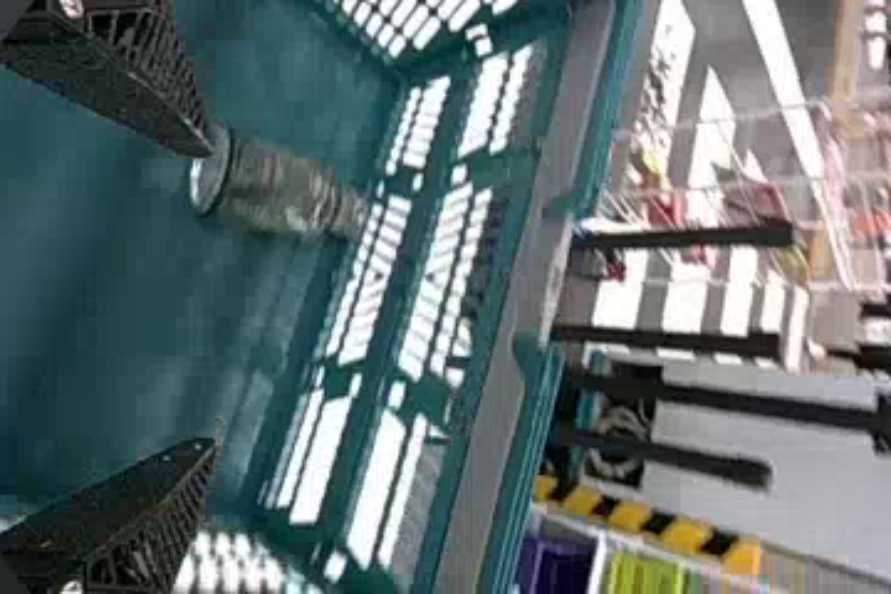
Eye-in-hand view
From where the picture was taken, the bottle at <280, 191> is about 40.2cm away.
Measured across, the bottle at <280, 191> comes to 6.6cm.
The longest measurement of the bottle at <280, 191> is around 14.6cm.
